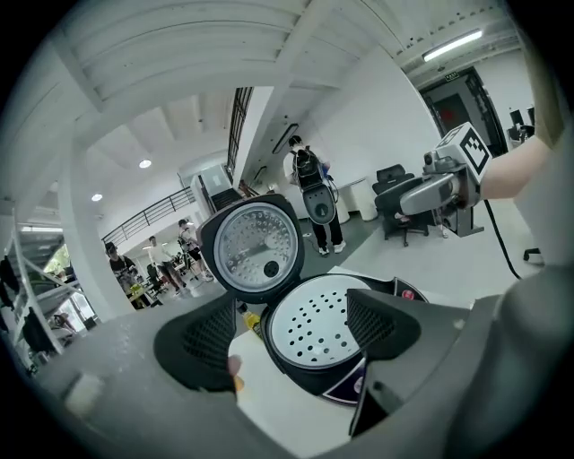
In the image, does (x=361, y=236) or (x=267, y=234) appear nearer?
(x=267, y=234)

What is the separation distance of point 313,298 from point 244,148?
3532 millimetres

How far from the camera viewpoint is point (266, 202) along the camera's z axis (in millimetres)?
334

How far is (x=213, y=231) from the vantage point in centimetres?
25.8

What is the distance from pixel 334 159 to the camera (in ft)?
8.554

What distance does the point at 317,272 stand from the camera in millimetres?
1608

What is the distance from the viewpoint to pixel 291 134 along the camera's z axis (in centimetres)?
265.4

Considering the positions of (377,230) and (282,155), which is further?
(282,155)

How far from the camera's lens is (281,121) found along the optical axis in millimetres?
2503

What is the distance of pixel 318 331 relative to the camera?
0.244 m

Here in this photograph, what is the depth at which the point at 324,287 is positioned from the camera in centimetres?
34.7

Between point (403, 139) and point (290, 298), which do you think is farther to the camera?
point (403, 139)

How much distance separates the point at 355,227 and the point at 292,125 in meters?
2.280

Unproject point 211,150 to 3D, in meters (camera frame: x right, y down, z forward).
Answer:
(-3.727, -3.635, 5.471)

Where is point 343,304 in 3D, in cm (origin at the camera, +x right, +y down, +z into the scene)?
(13.1, 18.7, 28.2)

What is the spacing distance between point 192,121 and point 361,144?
6116 millimetres

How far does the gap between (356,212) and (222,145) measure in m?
6.651

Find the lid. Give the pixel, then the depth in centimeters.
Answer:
(256, 246), 33.7 centimeters
